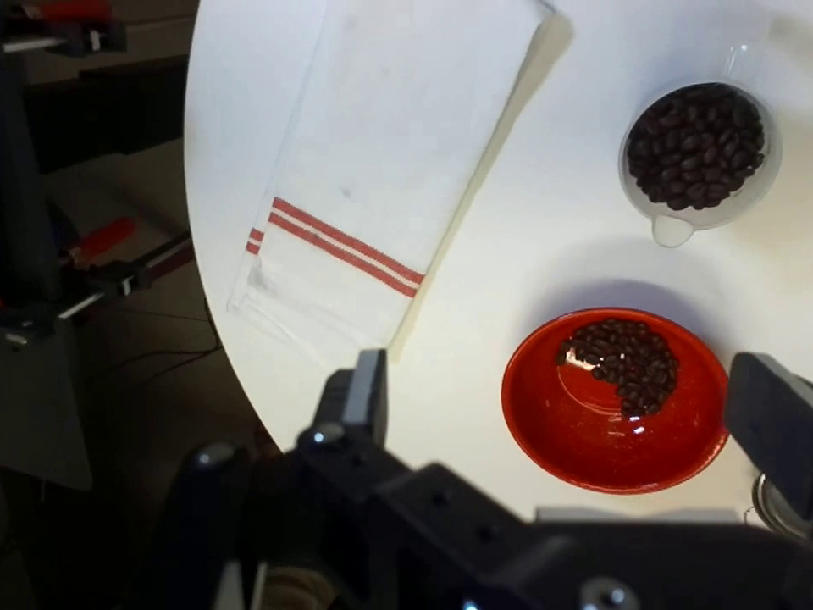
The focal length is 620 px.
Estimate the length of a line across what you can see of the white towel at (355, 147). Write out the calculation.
Real size ≈ 14.5 cm
Edges: (292, 118), (461, 196)
Apparent size = √((461 - 292)² + (196 - 118)²) = 186 px
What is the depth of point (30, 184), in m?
0.48
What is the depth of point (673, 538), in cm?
9.3
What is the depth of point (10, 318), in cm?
49.1
